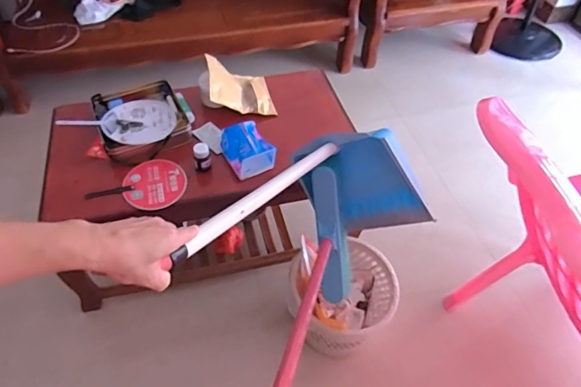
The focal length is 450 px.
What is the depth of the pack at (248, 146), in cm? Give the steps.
Edge pixels: (233, 124), (263, 172)
Actual size ≈ 14.8 cm
Apparent size = √((263 − 233)² + (172 − 124)²) = 57 px
Distance = focal length × actual size / apparent size = 450 × 14.8 / 57 = 116.8 cm
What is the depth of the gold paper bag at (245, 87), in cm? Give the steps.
Edge pixels: (204, 55), (277, 114)
Actual size ≈ 27.5 cm
Apparent size = √((277 − 204)² + (114 − 55)²) = 94 px
Distance = focal length × actual size / apparent size = 450 × 27.5 / 94 = 131.6 cm
